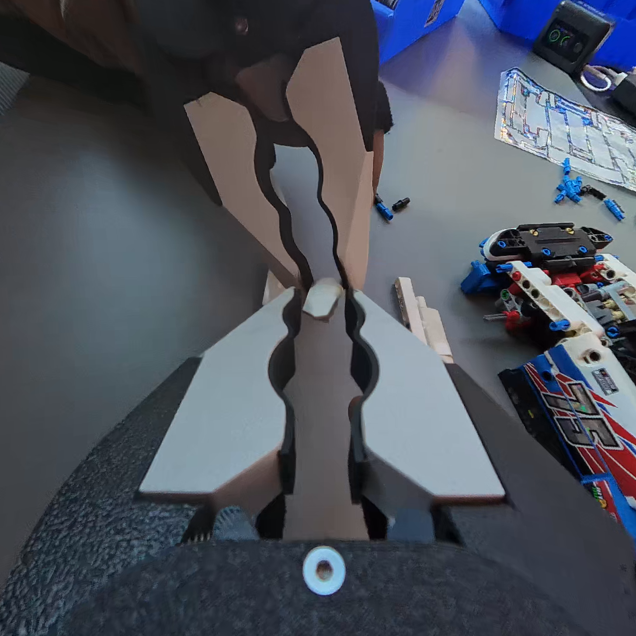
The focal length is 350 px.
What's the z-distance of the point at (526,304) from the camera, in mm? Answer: about 209 mm
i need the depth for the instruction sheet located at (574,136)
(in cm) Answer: about 39.3 cm
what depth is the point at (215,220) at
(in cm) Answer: about 22.4 cm
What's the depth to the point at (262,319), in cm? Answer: about 11.2 cm
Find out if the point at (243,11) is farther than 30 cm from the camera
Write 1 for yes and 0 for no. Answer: 0
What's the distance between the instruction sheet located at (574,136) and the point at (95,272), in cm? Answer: about 48.8 cm
